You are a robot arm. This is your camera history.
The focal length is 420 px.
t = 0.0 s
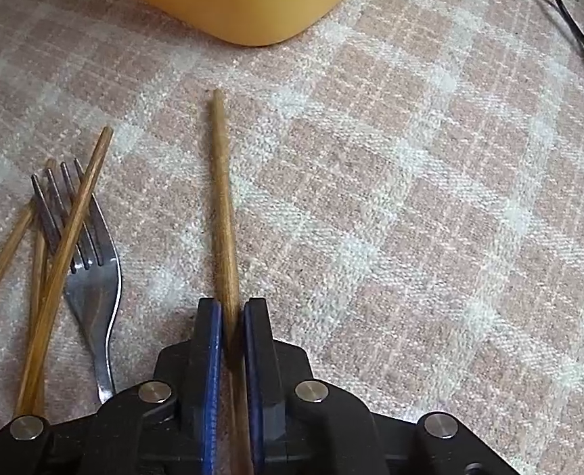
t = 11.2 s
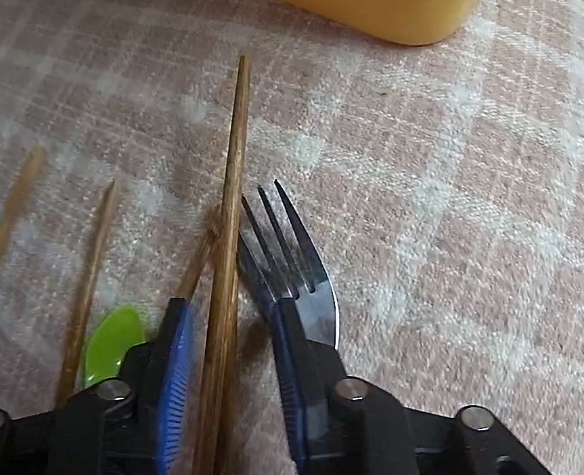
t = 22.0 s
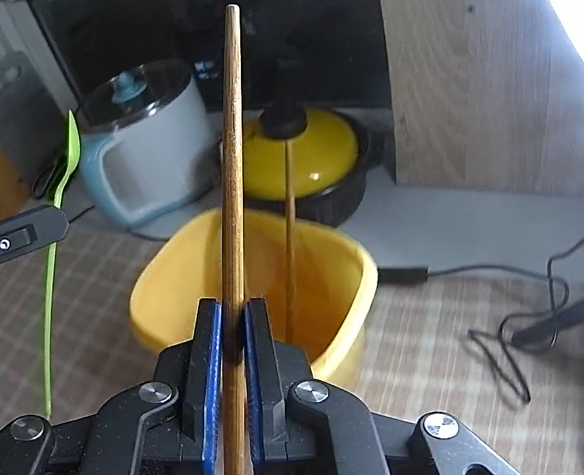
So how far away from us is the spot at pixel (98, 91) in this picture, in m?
0.506 m
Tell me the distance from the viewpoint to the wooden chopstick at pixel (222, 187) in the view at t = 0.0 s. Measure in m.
0.141 m
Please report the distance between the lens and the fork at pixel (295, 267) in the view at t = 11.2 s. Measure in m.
0.139 m
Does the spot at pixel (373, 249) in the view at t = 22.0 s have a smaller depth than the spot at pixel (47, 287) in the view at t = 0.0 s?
No
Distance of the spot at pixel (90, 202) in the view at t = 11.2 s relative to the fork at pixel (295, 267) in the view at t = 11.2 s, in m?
0.090 m
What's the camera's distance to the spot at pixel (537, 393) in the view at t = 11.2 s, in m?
0.121 m
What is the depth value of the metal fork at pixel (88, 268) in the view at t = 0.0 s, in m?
0.134 m
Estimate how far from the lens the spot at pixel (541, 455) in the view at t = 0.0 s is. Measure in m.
0.117 m
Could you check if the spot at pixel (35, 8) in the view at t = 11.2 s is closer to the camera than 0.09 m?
No
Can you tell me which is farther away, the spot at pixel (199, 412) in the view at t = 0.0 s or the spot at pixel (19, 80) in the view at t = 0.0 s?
The spot at pixel (19, 80) in the view at t = 0.0 s
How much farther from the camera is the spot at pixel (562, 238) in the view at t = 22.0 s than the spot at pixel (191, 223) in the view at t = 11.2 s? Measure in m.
0.236 m
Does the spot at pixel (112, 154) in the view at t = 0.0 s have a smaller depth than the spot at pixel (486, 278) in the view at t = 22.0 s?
Yes
